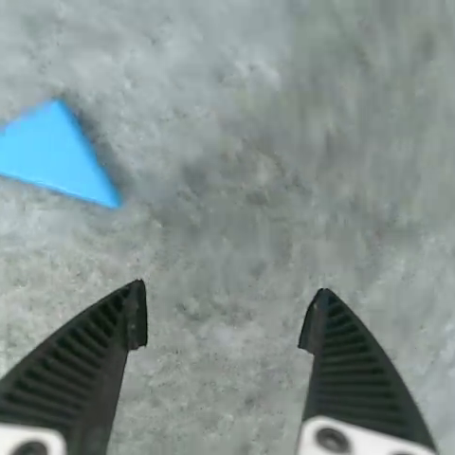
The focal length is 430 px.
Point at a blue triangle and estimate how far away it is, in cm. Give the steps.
Position in the image: (45, 156)
Opposite edges: (37, 185), (62, 101)
Span in pixels = sqrt((62 - 37)^2 + (185 - 101)^2) = 88 px
Physical span: about 2.5 cm
Distance from the camera = focal length * physical span / span in pixels = 430 * 2.5 / 88 = 12.2 cm
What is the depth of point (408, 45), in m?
0.13
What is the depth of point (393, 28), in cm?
12.6
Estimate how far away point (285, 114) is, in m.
0.13
